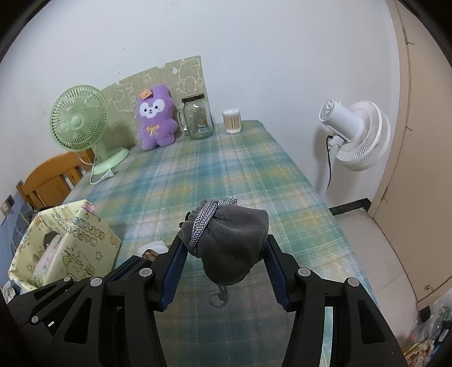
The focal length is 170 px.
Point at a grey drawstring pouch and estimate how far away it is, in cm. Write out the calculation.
Pixel: (234, 240)
Opposite edges: (206, 200), (251, 268)
Apparent span = sqrt((251 - 206)^2 + (268 - 200)^2) = 82 px
Real span: about 5.0 cm
Depth = focal length * real span / apparent span = 170 * 5.0 / 82 = 10.4 cm
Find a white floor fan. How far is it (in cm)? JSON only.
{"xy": [356, 135], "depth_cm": 45.3}
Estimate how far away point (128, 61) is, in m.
0.41
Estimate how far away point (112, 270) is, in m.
0.21
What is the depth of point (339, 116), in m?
0.43
